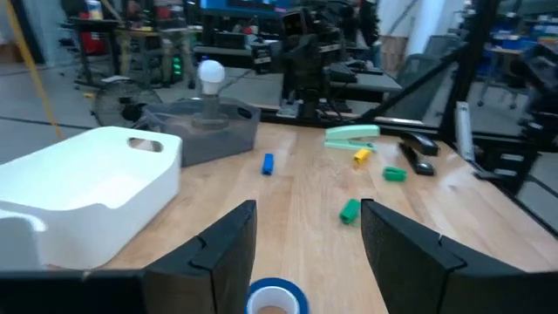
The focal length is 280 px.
Which is nearest the camera out of the spot at pixel <428, 240> and the spot at pixel <486, 218>? Return JSON.
Answer: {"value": "spot at pixel <428, 240>"}
Which is nearest the camera out of the spot at pixel <146, 92> and the spot at pixel <246, 268>? Return JSON.
Answer: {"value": "spot at pixel <246, 268>"}
Which is nearest the camera out of the spot at pixel <105, 119> and the spot at pixel <305, 108>? Return JSON.
Answer: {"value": "spot at pixel <305, 108>"}
the spot at pixel <362, 194> further than 38 in from cam
Return JSON.
Answer: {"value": false}
The spot at pixel <486, 218> from the spot at pixel <146, 92>, distance? Measure in inches. Return JSON.
Answer: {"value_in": 101.5}
